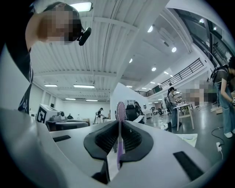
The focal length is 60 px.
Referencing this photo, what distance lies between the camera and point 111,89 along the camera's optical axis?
3.571 metres

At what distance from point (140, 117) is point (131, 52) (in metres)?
2.048

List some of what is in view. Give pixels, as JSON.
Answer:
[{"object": "purple toothbrush", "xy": [120, 110]}]

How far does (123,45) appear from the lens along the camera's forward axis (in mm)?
1310

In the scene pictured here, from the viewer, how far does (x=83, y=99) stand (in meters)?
4.906

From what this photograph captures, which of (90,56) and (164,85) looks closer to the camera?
(90,56)

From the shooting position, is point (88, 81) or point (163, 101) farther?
point (88, 81)

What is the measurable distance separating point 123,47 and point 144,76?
730.4 cm

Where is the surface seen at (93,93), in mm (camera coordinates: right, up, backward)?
(-2273, -1, -4525)

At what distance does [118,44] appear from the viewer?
1.272m

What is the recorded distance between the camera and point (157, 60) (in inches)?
191.24

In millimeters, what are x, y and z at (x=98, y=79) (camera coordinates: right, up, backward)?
(-1165, 738, -2844)

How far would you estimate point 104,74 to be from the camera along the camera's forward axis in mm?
2258

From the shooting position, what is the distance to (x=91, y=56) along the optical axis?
1518mm

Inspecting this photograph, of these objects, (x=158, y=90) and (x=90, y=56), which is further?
(x=158, y=90)

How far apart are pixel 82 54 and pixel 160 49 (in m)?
6.276

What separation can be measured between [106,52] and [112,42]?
0.389 m

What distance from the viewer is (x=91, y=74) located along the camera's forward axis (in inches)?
83.15
